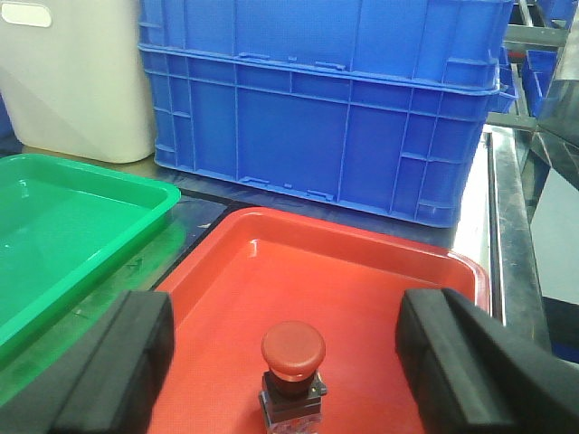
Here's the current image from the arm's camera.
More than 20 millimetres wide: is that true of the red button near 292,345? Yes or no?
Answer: yes
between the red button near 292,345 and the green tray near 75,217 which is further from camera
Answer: the green tray
